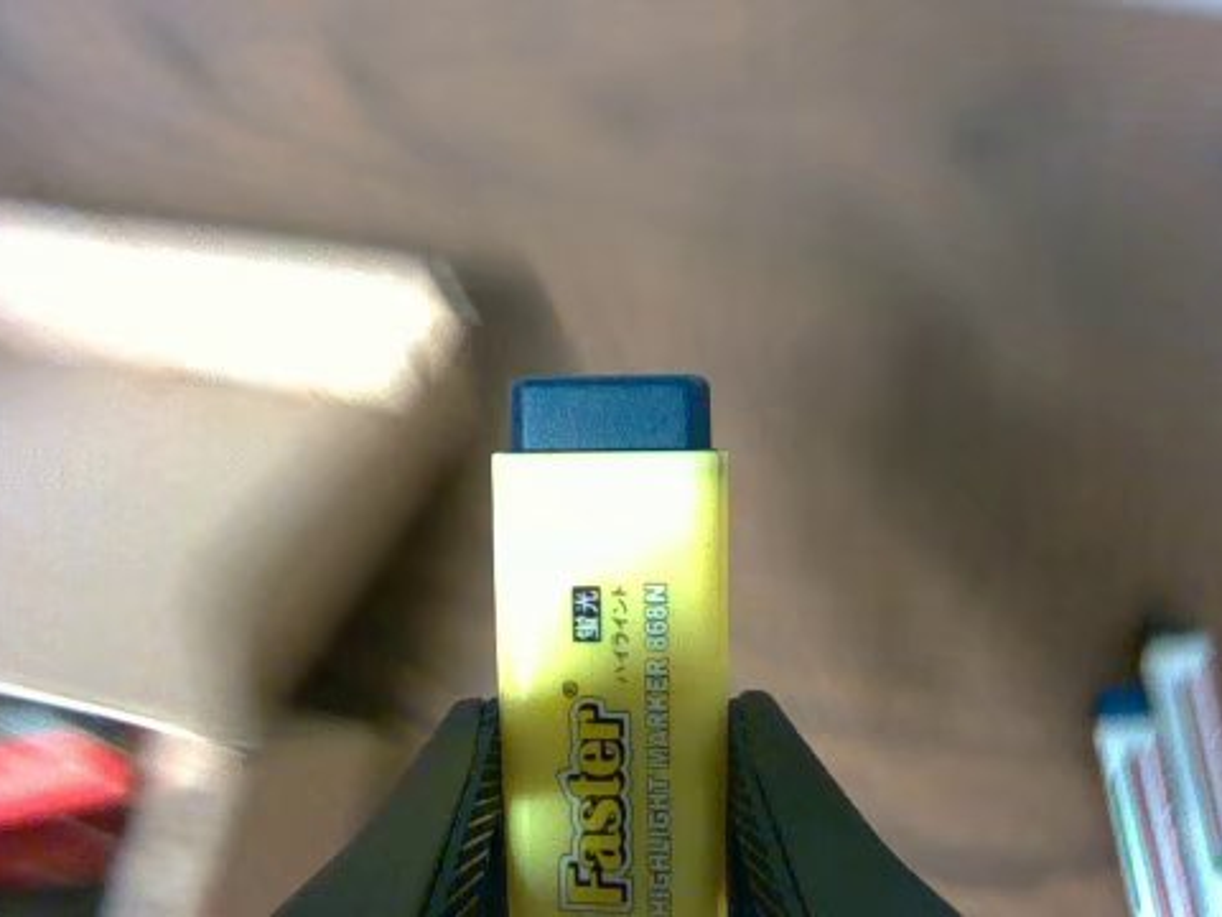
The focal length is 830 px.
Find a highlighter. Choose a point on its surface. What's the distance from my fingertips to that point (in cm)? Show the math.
Where the fingertips would meet: pixel (624, 759), depth ≈ 9.5 cm
Highlighter: pixel (609, 472), depth ≈ 8.1 cm
Forward = object depth - fingertip depth = 8.1 - 9.5 = -1.4 cm
Right of the fingertips ≈ -0.1 cm
Down from the fingertips ≈ -3.3 cm
Total distance = √(forward² + right² + down²) = √((-1.4)² + (-0.1)² + (-3.3)²) = 3.6 cm
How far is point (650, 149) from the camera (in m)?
0.324
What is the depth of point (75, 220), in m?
0.338
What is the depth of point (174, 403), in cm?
28.0
